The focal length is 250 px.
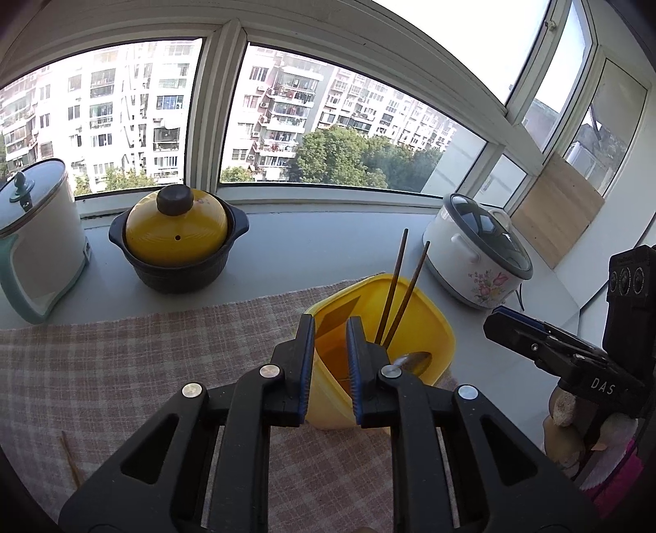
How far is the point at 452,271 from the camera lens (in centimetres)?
46.3

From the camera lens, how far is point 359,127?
0.51m

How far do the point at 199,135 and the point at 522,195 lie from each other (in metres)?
1.61

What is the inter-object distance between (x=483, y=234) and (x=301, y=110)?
428mm

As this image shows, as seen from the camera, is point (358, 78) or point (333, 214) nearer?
point (358, 78)

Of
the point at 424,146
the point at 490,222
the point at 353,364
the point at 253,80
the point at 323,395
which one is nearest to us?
the point at 353,364

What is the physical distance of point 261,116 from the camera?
39.8cm

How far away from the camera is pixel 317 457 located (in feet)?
0.72

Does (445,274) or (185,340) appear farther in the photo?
(445,274)

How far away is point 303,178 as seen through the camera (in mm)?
556

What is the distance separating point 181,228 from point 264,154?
0.888 feet

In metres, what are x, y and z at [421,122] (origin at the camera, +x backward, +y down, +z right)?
(-0.562, -0.357, 0.243)

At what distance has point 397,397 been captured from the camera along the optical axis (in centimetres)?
6.6

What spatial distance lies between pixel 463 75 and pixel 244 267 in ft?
2.25

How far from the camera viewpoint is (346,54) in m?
0.32

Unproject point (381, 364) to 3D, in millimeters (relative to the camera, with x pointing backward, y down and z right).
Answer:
(-84, 38, 19)

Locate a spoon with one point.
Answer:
(414, 363)

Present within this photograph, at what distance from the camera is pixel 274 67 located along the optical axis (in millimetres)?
331
